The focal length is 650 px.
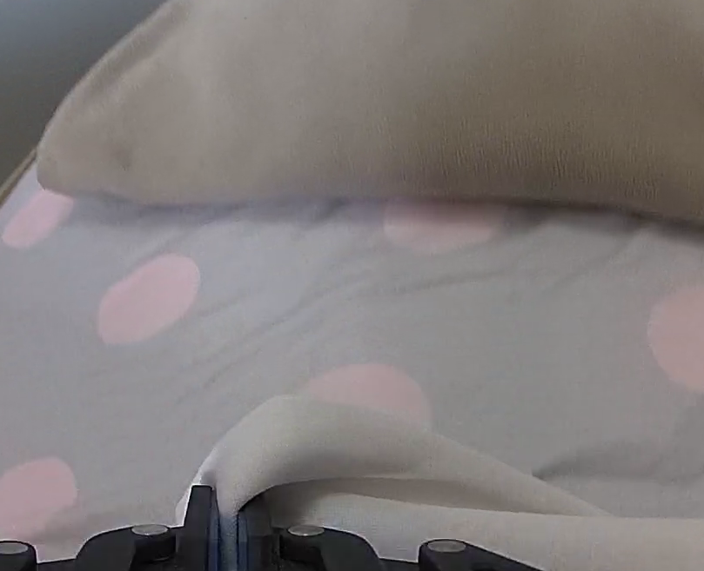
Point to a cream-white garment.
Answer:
(619, 548)

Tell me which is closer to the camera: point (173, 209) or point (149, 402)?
point (149, 402)

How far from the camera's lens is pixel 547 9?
386 millimetres

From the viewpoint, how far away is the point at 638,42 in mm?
354

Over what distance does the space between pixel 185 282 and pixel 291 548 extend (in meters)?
0.32

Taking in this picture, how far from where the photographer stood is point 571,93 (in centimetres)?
35.1

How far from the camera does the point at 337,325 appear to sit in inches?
13.99

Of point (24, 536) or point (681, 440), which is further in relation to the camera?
point (24, 536)

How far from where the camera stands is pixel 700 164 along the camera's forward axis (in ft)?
1.06

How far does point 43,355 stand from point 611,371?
0.35m

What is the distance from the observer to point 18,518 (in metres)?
0.32

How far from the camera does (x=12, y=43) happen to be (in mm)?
1264

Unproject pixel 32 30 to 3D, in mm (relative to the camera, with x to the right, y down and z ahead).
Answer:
(-725, -627, 1314)

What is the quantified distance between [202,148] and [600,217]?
0.852ft

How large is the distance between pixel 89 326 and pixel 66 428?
7.8 centimetres

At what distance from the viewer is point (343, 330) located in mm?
352

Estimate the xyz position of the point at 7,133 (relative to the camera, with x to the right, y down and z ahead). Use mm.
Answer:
(-767, -366, 1294)

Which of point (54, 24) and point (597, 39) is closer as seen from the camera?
point (597, 39)

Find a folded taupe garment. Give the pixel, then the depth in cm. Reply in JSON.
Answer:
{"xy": [445, 70], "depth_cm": 38.1}
